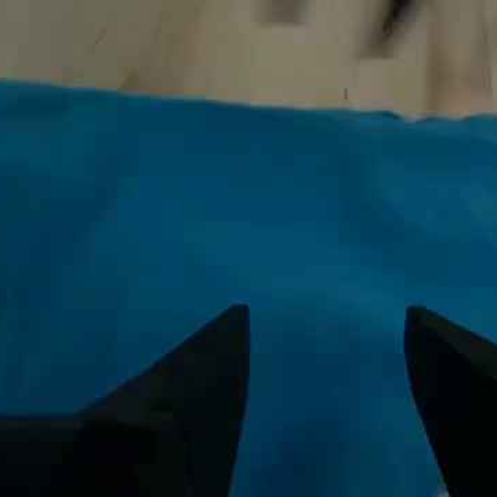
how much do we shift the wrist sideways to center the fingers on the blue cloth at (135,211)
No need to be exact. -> Maybe 6 centimetres to the left.
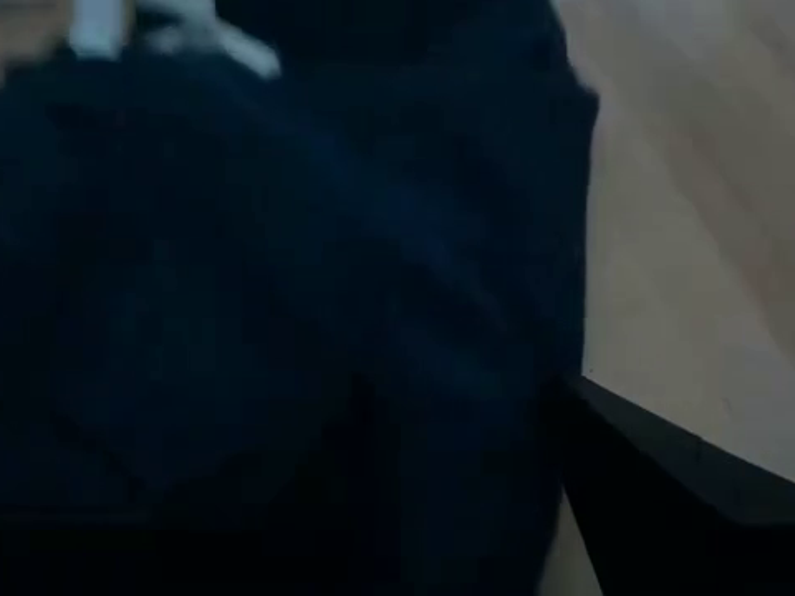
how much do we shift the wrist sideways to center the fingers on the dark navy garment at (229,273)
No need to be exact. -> Maybe 5 centimetres to the left.
